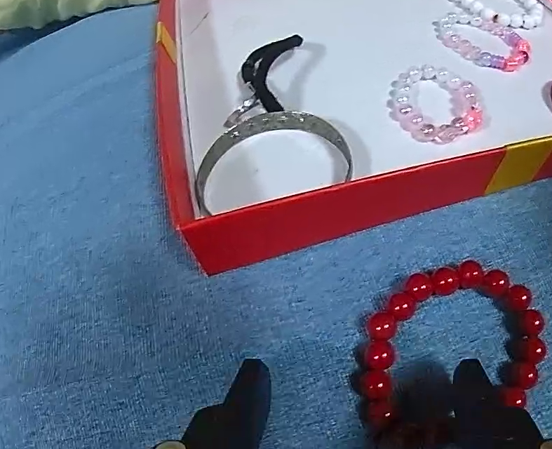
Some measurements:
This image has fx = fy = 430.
Prompt: Which sits further from the lens, point (103, 66) or point (330, 358)?
A: point (103, 66) B: point (330, 358)
Response: A

Prompt: Can you estimate how far point (173, 205) is from point (165, 139)?
A: 3.5cm B: 7.3cm
Response: A

Prompt: Does the gap between the lens and point (165, 139) exceed 10cm?
A: Yes B: No
Response: A

